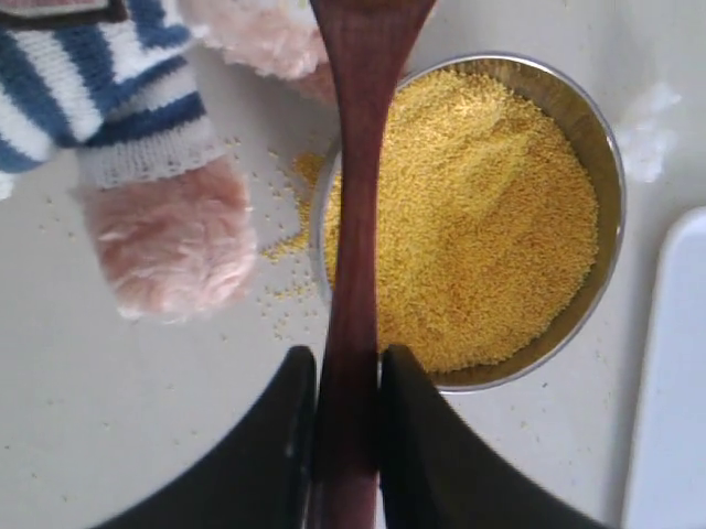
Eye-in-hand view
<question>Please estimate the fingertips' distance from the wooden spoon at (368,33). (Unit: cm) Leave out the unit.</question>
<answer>7.4</answer>
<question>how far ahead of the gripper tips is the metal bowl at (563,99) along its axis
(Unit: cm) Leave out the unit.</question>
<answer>13.5</answer>
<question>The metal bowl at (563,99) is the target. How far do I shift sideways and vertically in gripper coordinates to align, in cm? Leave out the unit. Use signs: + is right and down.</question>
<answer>(9.2, -4.7)</answer>
